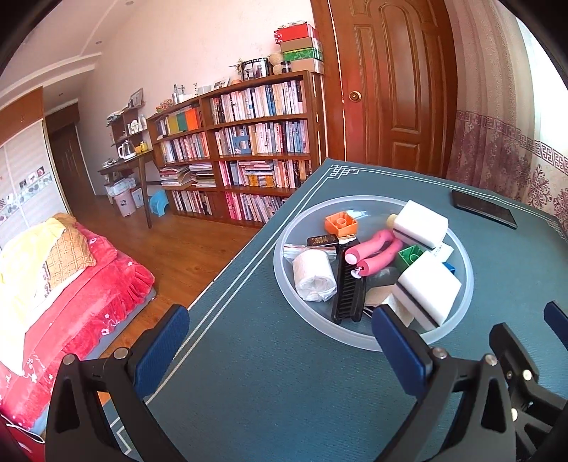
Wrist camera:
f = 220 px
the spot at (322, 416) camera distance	0.12 metres.
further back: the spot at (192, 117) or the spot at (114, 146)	The spot at (114, 146).
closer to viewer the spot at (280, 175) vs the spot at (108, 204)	The spot at (280, 175).
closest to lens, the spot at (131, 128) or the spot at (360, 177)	The spot at (360, 177).
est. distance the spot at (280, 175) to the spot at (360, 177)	1.01 metres.
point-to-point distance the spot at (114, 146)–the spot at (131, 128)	0.73 metres.
